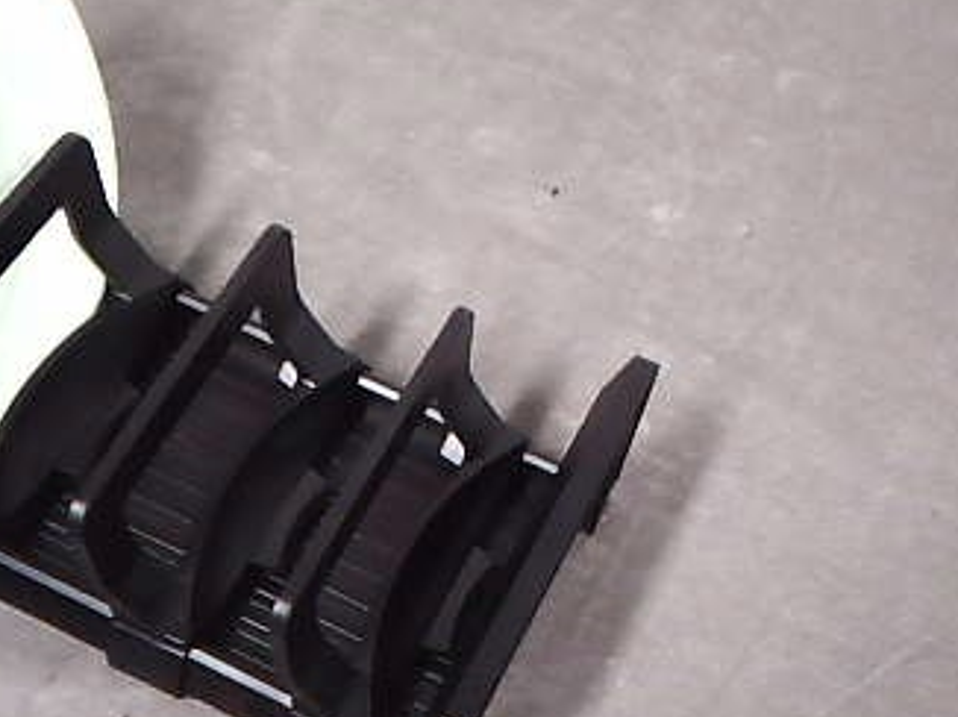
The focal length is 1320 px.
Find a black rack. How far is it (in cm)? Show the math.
Pixel: (392, 550)
Opposite edges: (115, 661), (299, 296)
Span in the image = √((299 − 115)² + (661 − 296)²) = 409 px
Real span ≈ 11.7 cm
Depth = focal length × real span / span in the image = 1320 × 11.7 / 409 = 37.8 cm
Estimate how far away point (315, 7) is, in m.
0.508
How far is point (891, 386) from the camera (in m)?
0.444
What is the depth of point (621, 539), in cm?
41.1
